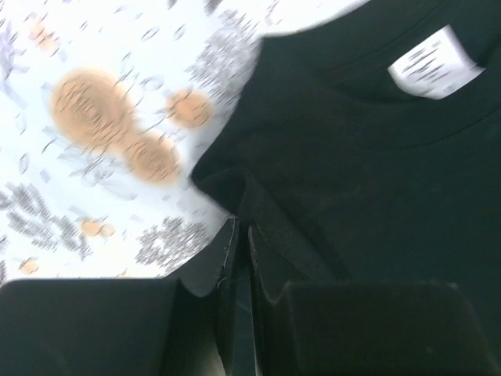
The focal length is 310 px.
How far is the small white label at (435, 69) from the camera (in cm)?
16.0
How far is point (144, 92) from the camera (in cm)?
16.6
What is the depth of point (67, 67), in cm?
16.1
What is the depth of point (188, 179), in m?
0.189
